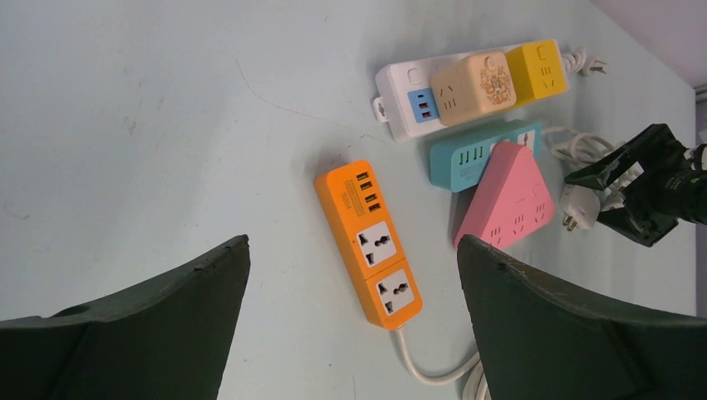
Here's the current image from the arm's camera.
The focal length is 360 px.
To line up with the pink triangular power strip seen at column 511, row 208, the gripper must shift right.
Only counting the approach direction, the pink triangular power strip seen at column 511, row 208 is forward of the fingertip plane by 0.169 m.
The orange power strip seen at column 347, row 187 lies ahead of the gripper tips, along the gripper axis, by 0.137 m.
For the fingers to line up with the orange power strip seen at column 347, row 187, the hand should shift 0.006 m to the left.
